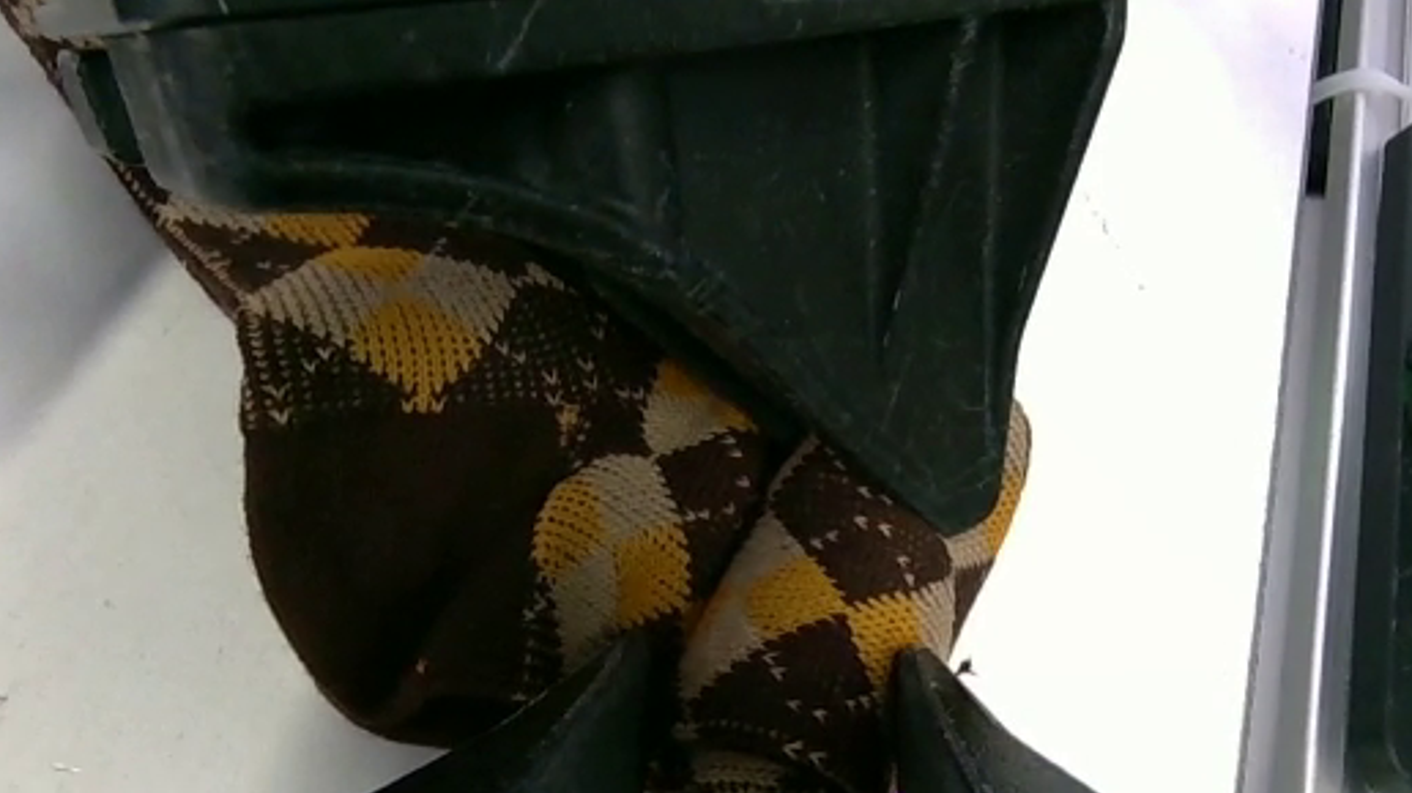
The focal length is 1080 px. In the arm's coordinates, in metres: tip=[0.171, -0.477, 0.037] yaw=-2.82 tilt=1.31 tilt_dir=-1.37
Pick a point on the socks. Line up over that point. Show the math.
Socks: pixel (422, 493)
Going straight down, the gripper lands at: (771, 667)
Error right in the picture ≈ -0.049 m
Error up in the picture ≈ 0.017 m
Picture right, in the arm's axes = (cos(yaw), sin(yaw)) = (cos(-2.82), sin(-2.82)) = (-0.949, -0.316)
Picture up, in the arm's axes = (-sin(yaw), cos(yaw)) = (0.316, -0.949)
Move = error right × picture right + error up × picture up = -0.049 × (-0.949, -0.316) + 0.017 × (0.316, -0.949) = (0.052, -0.001) m
Goal = tip + move = (0.171, -0.477) + (0.052, -0.001) = (0.223, -0.478) m
Length of the move = √(0.052² + (-0.001)²) = 0.052 m
Lined up to begin with (within 0.02 m)? 0.052 ≥ 0.02, so no
